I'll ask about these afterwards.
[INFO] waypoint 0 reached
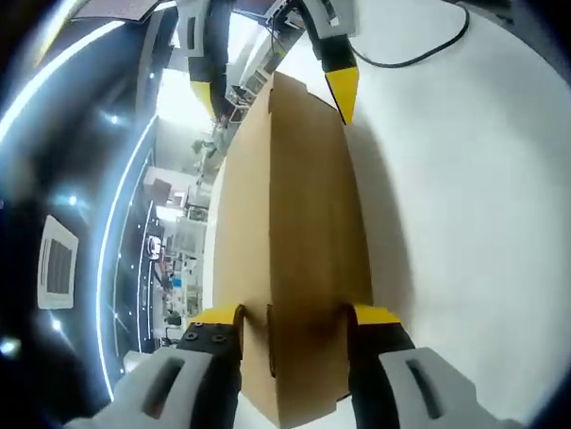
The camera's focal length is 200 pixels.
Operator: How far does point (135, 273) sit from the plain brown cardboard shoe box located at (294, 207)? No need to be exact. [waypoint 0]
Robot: 21ft.
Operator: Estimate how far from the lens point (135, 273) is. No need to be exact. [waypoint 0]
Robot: 14ft.
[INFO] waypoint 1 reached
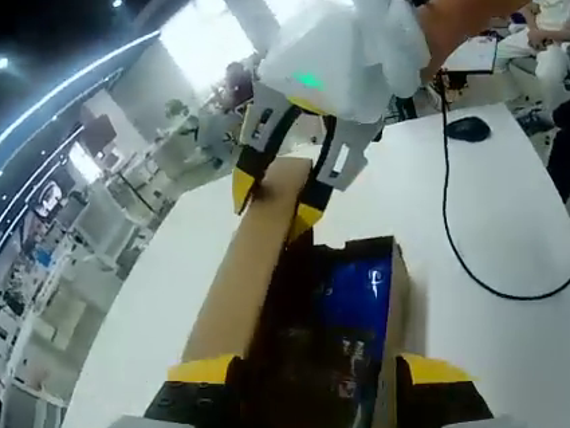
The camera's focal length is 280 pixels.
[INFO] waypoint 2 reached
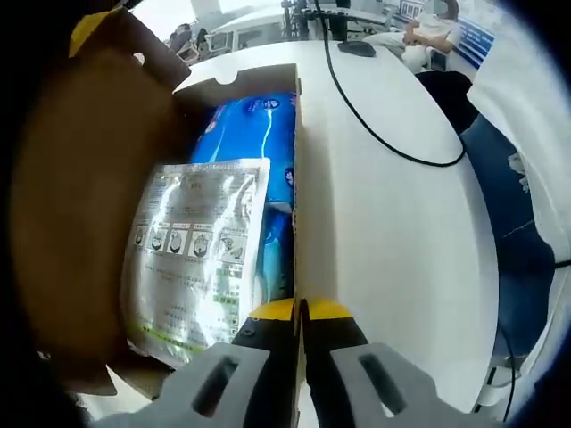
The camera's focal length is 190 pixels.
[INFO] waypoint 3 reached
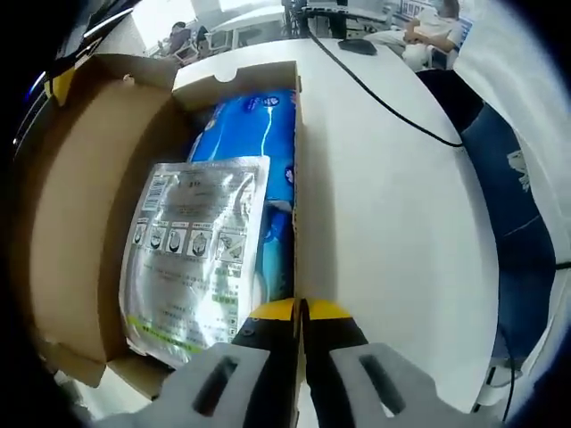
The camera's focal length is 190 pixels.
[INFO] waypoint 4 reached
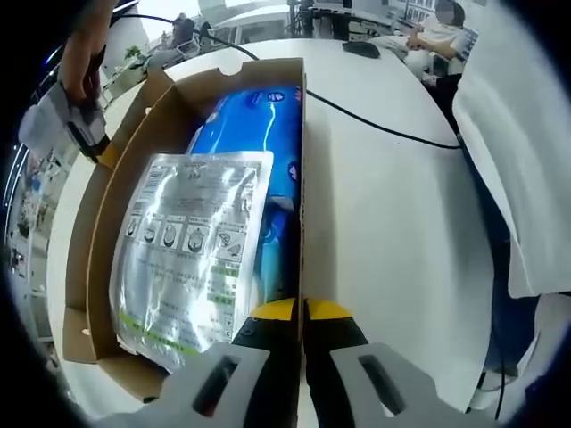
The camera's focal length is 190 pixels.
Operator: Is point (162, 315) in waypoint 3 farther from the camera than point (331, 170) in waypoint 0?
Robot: Nope.
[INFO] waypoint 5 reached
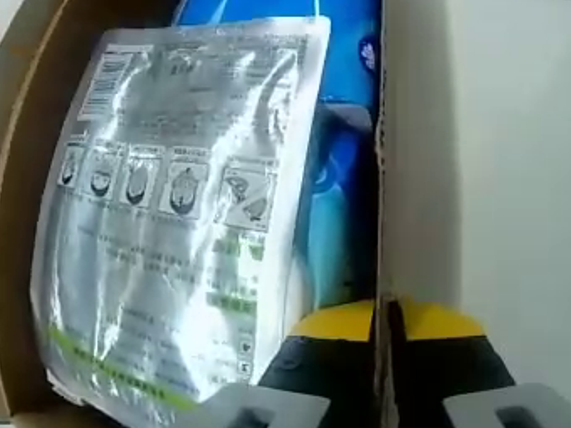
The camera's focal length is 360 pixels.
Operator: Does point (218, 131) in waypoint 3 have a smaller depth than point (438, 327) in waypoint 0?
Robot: Nope.
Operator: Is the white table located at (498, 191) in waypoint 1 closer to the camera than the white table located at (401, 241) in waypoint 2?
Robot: Nope.
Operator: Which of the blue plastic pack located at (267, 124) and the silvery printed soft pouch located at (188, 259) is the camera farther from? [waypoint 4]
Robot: The blue plastic pack.
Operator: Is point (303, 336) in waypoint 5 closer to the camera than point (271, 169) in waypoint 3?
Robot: Yep.
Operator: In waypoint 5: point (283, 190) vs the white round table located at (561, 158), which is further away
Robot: The white round table located at (561, 158).
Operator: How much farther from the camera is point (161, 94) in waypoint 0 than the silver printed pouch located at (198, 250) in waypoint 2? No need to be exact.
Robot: 13ft.
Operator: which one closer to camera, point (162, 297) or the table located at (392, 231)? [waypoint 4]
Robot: Point (162, 297).
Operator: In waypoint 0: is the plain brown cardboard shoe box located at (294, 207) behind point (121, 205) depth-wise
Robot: Nope.
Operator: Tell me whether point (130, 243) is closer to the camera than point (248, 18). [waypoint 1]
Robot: Yep.
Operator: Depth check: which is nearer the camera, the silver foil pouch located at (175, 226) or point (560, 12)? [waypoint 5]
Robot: The silver foil pouch located at (175, 226).
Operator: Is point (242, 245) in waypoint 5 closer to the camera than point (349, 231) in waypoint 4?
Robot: Yep.
